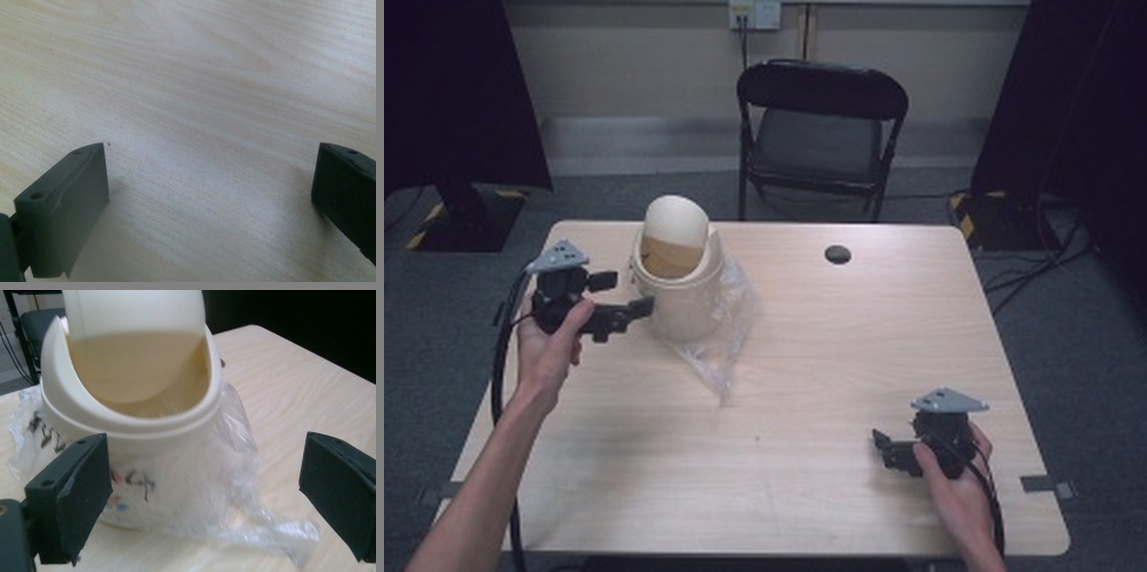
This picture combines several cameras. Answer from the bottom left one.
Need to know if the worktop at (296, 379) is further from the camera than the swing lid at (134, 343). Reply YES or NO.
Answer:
YES
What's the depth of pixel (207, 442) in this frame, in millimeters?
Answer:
It's about 199 millimeters away.
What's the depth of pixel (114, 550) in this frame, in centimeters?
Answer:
It's roughly 23.2 centimeters from the lens.
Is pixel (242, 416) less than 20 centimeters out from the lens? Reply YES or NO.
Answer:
NO
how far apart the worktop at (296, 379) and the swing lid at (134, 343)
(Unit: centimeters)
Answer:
It comes to 42.6 centimeters.
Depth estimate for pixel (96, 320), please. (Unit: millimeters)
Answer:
I'd estimate 139 millimeters.
